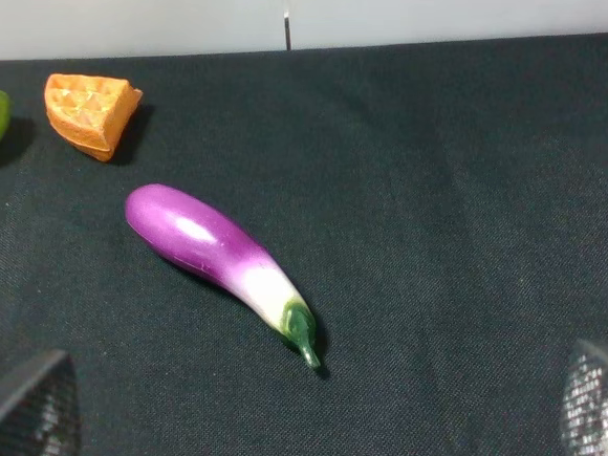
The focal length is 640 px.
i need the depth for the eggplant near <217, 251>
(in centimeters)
It's 42.9cm away.
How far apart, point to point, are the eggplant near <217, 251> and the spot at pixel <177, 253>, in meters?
roughly 0.030m
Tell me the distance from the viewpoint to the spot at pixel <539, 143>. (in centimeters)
I'd say 55.1cm.
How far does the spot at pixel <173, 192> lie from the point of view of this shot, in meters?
The depth is 0.468m.
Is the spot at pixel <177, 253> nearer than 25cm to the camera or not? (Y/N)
N
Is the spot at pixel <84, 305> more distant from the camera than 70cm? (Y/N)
N
